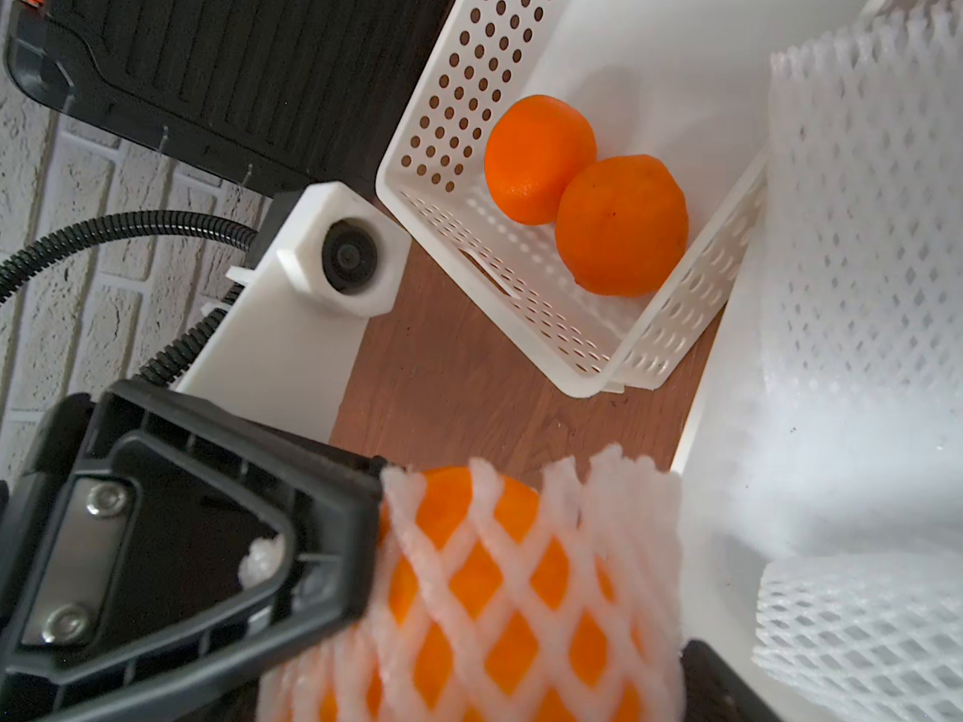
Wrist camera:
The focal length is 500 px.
I need to move sideways to line up with the orange at pixel (x=538, y=141), and the move is 3 cm right.
The white perforated basket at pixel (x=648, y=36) sits 37 cm from the gripper's fingertips.
